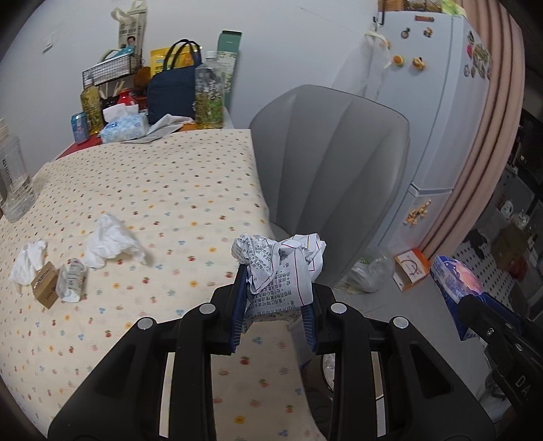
The distance from the camera to the surface at (246,96) comes out to 87 cm.
The depth of the surface at (185,251) is 22 cm.
Given the surface at (367,281) and the surface at (414,126), the farther one from the lens is the surface at (367,281).
The surface at (155,165) is at a depth of 35 cm.
Comparing the surface at (287,93) with the surface at (113,311), the nearer to the camera is the surface at (113,311).
